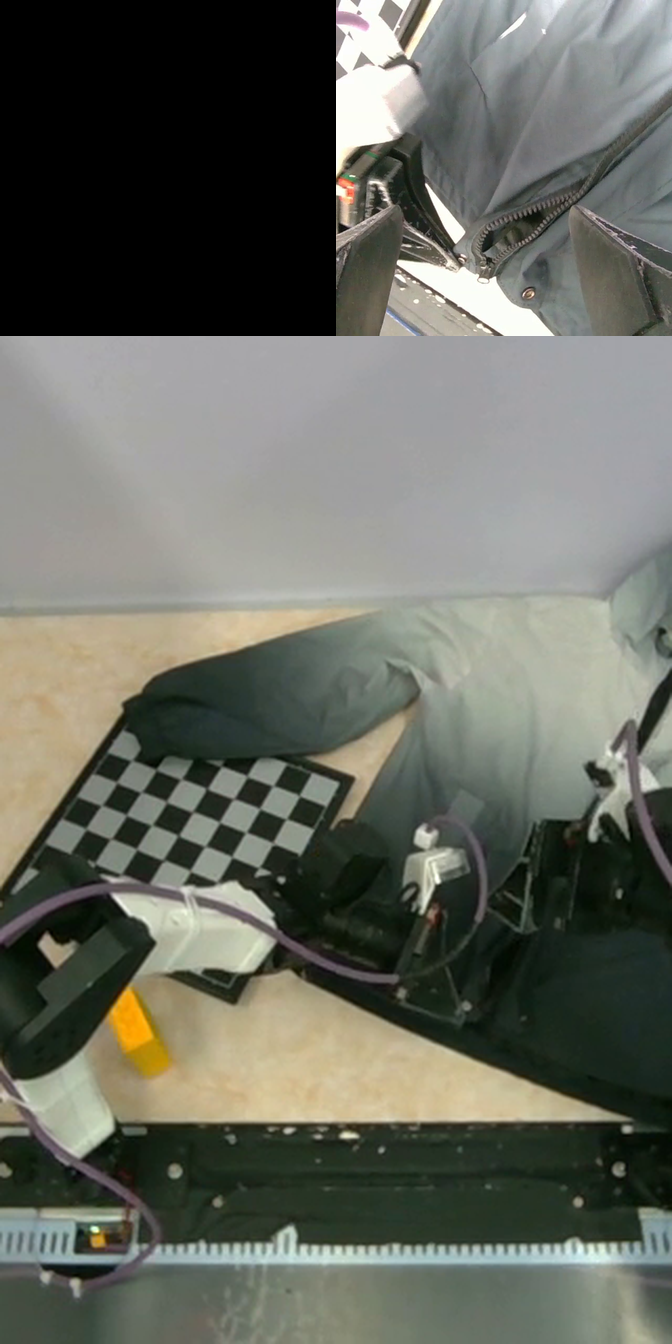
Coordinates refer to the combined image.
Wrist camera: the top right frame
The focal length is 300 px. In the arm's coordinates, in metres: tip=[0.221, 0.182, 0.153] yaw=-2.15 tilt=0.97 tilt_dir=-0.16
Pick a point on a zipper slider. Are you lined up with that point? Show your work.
Zipper slider: pixel (484, 268)
Spot straight below the gripper: (560, 194)
Offset right in the picture: about -0.055 m
Offset up in the picture: about -0.061 m
Picture right, in the arm's axes = (cos(yaw), sin(yaw)) = (cos(-2.15), sin(-2.15)) = (-0.547, -0.837)
Picture up, in the arm's axes = (-sin(yaw), cos(yaw)) = (0.837, -0.547)
Move = offset right * picture right + offset up * picture up = -0.055 * (-0.547, -0.837) + (-0.061) * (0.837, -0.547) = (-0.021, 0.079) m
Goal = tip + move = (0.221, 0.182) + (-0.021, 0.079) = (0.200, 0.261) m
Length of the move = sqrt((-0.021)^2 + 0.079^2) = 0.082 m
Lined up (within 0.02 m)? 0.082 >= 0.02, so no
